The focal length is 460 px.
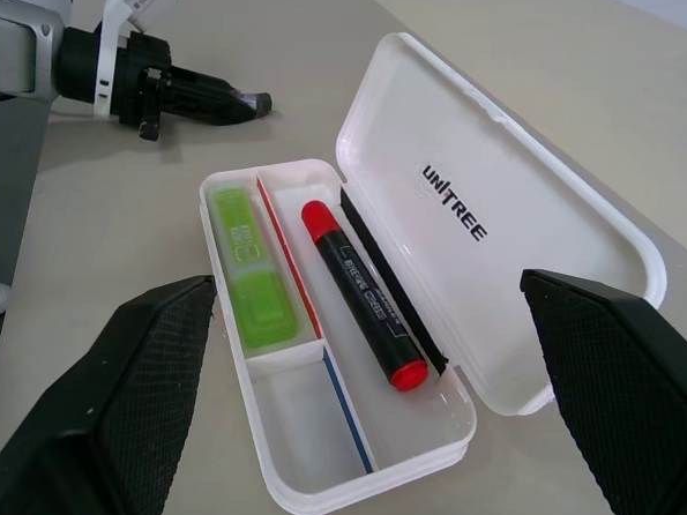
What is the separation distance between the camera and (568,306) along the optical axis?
85 millimetres

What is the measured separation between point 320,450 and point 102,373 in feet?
0.46

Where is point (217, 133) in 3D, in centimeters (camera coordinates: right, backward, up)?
(-9.8, -35.1, 9.7)

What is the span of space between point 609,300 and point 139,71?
33.2cm

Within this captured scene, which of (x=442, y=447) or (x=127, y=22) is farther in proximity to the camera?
(x=127, y=22)

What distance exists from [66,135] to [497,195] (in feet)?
1.04

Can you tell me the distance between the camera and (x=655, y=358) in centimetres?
6.4

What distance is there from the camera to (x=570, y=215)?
16.4cm

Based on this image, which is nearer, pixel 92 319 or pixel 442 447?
pixel 442 447

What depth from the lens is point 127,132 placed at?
0.34 meters

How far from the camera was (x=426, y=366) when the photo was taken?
0.20 m

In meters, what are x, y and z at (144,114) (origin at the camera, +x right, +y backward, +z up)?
(-0.144, -0.324, 0.104)

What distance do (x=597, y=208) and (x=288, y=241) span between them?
165 mm

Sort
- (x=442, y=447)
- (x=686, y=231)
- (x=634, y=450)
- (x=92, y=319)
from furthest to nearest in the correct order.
1. (x=686, y=231)
2. (x=92, y=319)
3. (x=442, y=447)
4. (x=634, y=450)

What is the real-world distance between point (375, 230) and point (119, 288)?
0.14 metres

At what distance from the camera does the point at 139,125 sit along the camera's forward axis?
34.2 cm

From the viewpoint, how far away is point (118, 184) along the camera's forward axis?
0.30 m

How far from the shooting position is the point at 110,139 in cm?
33.5

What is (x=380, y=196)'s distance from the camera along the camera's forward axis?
0.882 feet

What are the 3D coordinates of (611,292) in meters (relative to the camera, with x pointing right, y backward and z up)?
(0.047, -0.081, -0.006)

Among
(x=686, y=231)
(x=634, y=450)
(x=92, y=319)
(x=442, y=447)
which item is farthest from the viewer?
(x=686, y=231)

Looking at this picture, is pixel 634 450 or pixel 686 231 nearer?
pixel 634 450

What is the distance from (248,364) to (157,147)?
209mm
